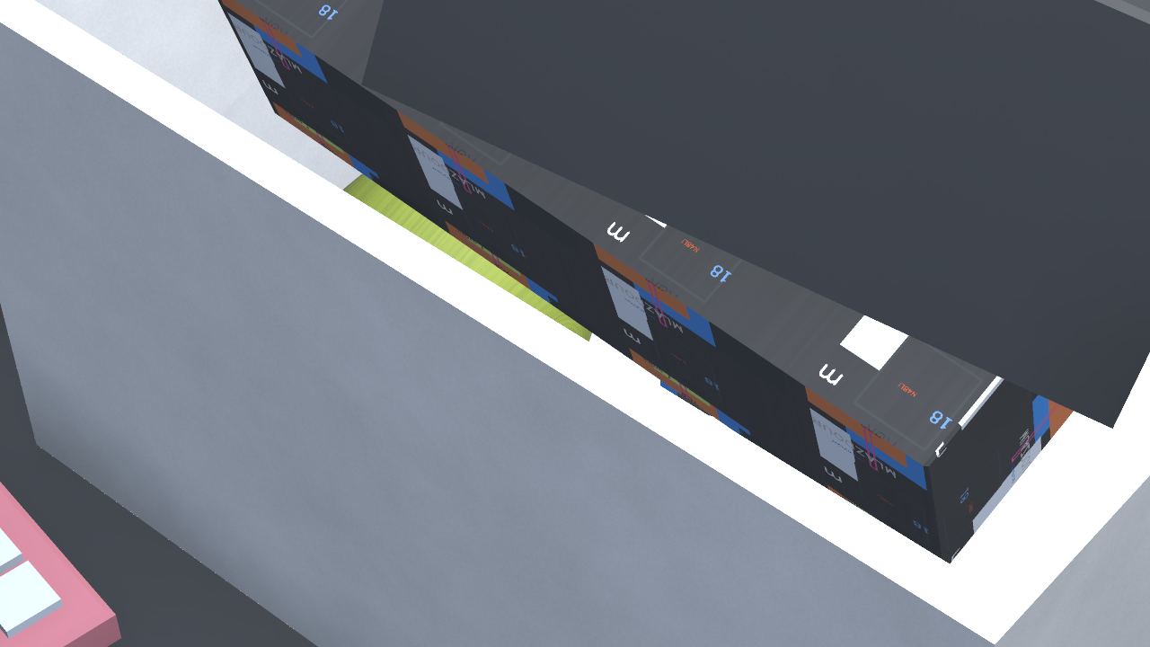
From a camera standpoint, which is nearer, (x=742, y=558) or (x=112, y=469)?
(x=742, y=558)

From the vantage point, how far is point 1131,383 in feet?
1.953

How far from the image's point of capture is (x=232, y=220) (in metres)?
0.630

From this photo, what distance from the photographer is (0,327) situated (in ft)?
2.682

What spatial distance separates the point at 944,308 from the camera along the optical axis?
0.603 meters

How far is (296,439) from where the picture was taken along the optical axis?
675 mm

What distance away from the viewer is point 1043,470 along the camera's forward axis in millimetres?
769

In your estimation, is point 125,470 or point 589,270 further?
point 125,470

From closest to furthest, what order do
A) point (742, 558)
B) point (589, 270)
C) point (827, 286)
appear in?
point (742, 558) < point (827, 286) < point (589, 270)

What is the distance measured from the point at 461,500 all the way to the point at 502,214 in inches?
3.00

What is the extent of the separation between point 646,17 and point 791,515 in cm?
11.4

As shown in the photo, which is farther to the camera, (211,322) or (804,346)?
(211,322)

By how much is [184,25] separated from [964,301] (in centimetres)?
23.5

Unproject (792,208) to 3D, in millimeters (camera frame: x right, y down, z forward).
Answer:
(46, -24, 605)

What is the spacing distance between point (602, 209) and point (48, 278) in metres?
0.154

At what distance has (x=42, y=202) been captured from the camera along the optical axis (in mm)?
691

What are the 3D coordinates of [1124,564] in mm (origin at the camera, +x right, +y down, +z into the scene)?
(108, 47, 568)

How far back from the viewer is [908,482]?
24.50 inches

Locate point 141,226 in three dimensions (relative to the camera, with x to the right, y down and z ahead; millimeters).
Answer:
(-99, -22, 663)

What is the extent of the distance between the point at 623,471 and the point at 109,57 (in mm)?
155

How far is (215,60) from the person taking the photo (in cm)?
75.1

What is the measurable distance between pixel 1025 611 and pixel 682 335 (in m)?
0.144

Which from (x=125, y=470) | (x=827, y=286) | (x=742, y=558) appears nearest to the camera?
(x=742, y=558)
